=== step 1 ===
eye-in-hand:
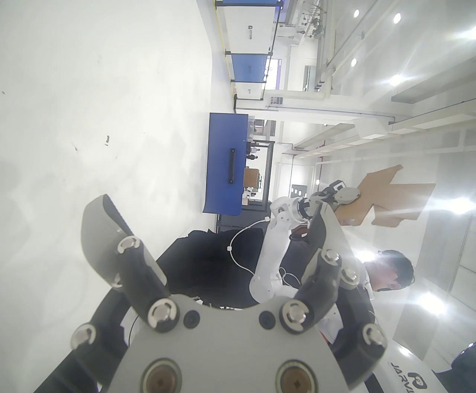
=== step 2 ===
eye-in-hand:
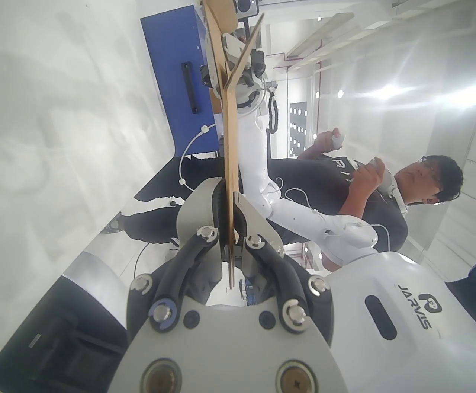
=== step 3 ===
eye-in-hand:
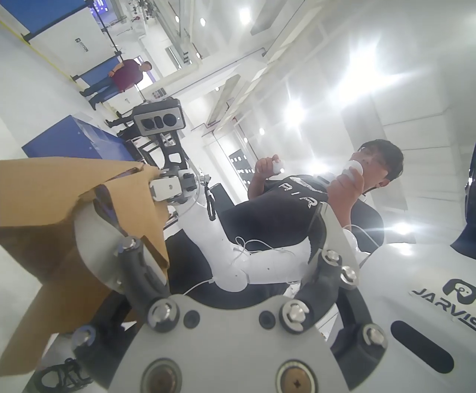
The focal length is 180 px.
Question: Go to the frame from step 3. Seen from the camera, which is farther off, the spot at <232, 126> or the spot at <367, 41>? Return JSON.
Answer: {"value": "spot at <232, 126>"}

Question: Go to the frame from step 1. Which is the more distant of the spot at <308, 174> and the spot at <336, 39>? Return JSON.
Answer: {"value": "spot at <308, 174>"}

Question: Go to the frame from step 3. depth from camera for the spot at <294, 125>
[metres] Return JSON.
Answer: {"value_m": 5.99}

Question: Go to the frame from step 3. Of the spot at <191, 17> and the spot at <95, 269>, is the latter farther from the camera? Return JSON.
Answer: {"value": false}

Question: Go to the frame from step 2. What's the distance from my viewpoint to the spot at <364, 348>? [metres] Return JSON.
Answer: {"value_m": 0.25}

